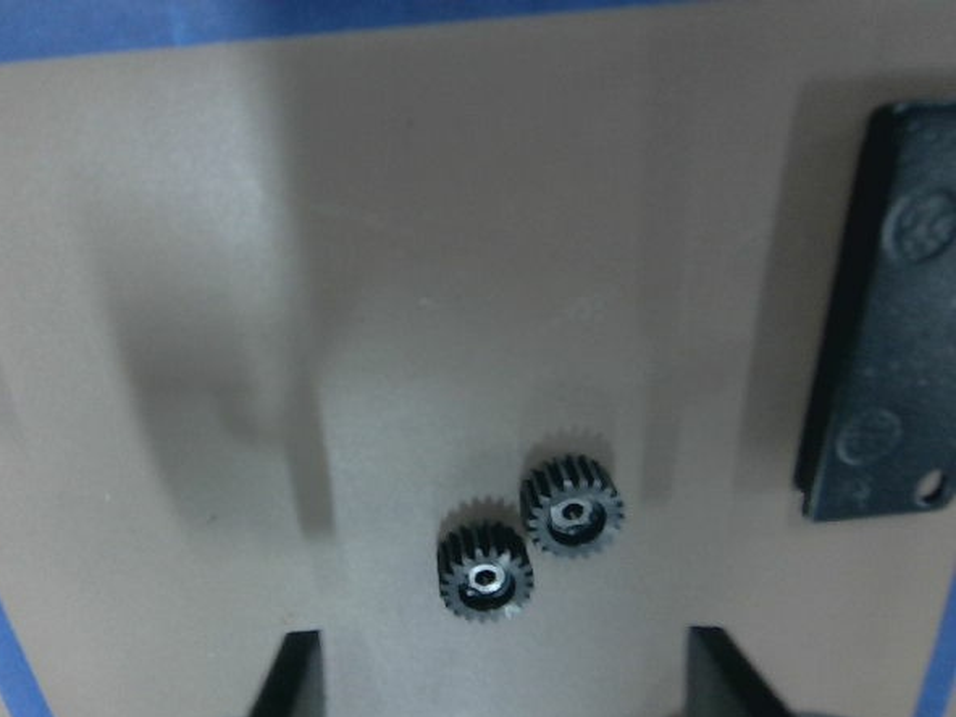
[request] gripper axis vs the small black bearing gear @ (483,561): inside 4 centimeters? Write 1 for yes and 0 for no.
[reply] 1
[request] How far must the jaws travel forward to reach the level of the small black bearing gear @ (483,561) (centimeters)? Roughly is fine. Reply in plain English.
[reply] The gripper's remaining advance to be level with the small black bearing gear @ (483,561) is 1 centimeter.
